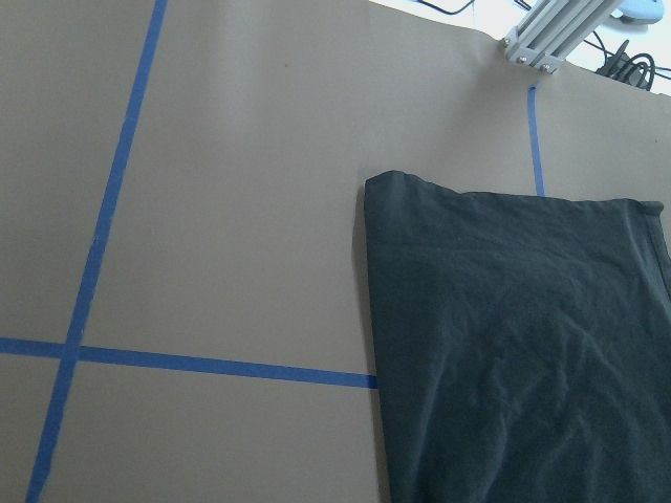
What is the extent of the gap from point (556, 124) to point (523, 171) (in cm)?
9.1

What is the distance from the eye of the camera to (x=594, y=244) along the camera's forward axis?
1.651 ft

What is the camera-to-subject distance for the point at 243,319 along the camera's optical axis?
366 mm

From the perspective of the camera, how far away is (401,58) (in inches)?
20.16

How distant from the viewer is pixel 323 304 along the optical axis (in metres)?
0.39

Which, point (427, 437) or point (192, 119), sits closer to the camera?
point (427, 437)

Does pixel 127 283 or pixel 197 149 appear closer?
pixel 127 283

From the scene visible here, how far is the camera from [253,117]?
430 mm

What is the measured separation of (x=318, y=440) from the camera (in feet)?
1.16

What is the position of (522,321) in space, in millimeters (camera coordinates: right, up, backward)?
(165, -59, -433)

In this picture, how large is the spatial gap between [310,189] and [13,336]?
0.24 meters

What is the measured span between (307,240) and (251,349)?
10.1 cm

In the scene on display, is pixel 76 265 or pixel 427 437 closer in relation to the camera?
pixel 76 265

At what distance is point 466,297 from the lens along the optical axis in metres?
0.41

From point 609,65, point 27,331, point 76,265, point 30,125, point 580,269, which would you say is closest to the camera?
point 27,331

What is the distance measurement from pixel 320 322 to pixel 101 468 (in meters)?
0.18

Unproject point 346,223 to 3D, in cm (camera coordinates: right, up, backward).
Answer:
(0.9, 2.7, -42.3)

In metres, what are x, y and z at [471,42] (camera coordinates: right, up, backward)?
(0.154, 0.242, -0.555)

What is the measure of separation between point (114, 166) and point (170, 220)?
0.06 meters

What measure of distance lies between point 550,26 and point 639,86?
28.7 cm

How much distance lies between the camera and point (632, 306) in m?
0.48

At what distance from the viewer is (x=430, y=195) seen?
447 mm

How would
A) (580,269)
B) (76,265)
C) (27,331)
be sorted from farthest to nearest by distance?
1. (580,269)
2. (76,265)
3. (27,331)
